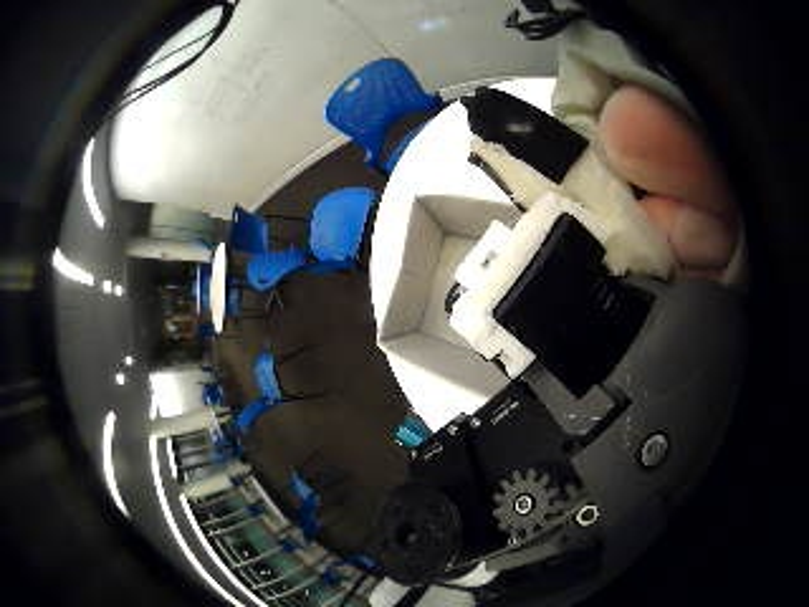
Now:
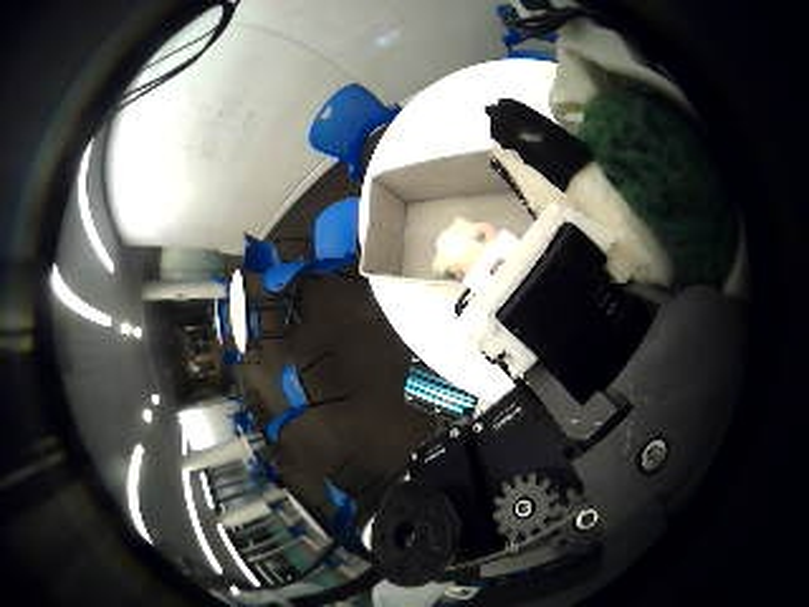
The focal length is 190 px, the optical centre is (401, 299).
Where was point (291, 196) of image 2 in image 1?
[293, 169]
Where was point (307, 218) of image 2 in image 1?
[305, 201]
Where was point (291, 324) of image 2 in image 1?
[273, 305]
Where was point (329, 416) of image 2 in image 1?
[302, 408]
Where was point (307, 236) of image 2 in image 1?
[302, 216]
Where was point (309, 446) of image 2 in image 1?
[278, 432]
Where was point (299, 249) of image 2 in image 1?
[292, 228]
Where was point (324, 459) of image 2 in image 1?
[292, 447]
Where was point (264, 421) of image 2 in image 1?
[234, 397]
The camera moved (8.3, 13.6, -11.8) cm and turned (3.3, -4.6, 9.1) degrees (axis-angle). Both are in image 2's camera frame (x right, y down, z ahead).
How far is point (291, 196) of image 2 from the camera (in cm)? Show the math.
Same point in image 1: (293, 169)
Lens distortion: too large to triangulate
Estimated depth ~ 234.4 cm
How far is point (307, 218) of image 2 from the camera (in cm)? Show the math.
Same point in image 1: (305, 201)
Lens distortion: too large to triangulate
Estimated depth ~ 226.3 cm
